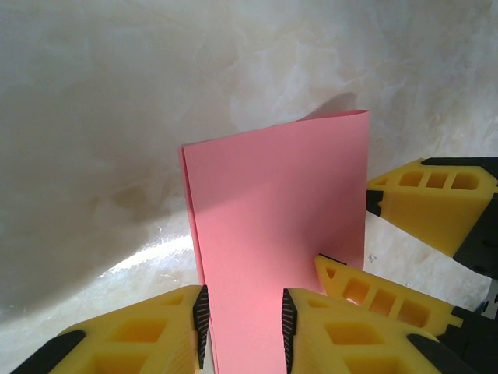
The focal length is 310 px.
Looking down the gripper's axis, the fingertips are behind the pink paper near x=275, y=194 by 0.052 m.
To line the gripper up with the pink paper near x=275, y=194 in its own frame, it must move 0.010 m up.
To line up with the pink paper near x=275, y=194, the gripper must shift right.
